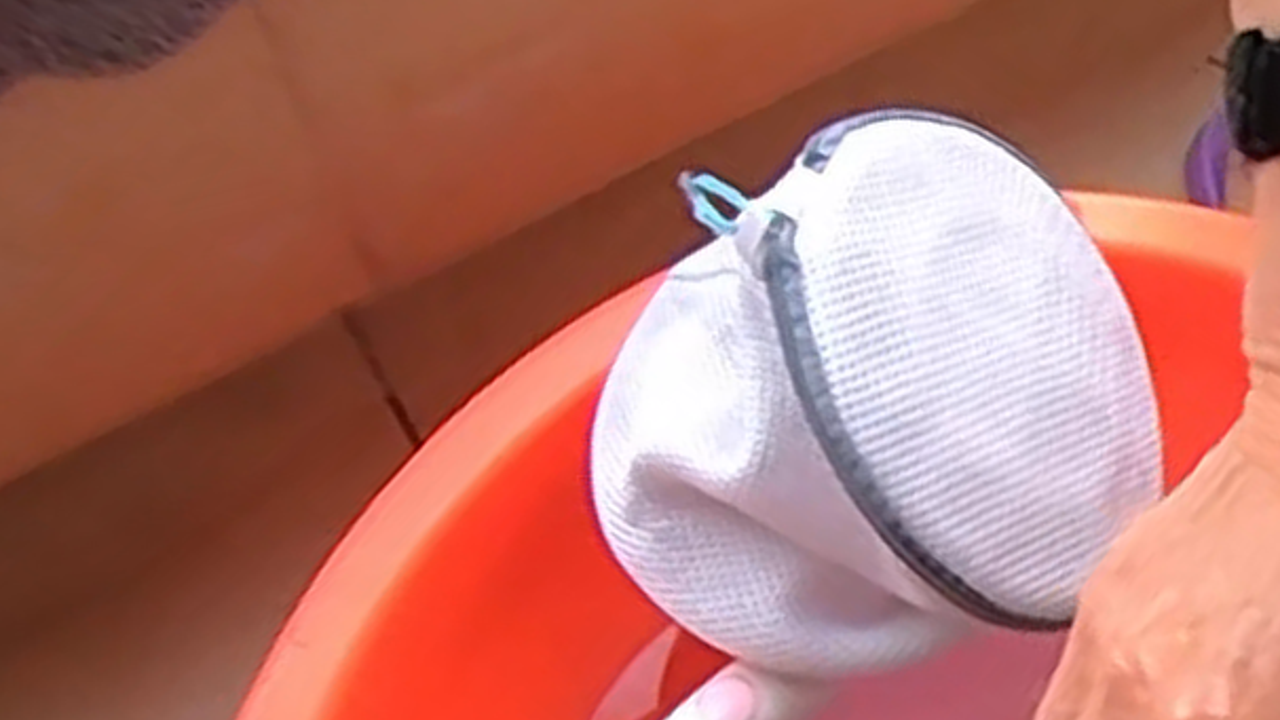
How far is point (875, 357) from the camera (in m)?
0.44
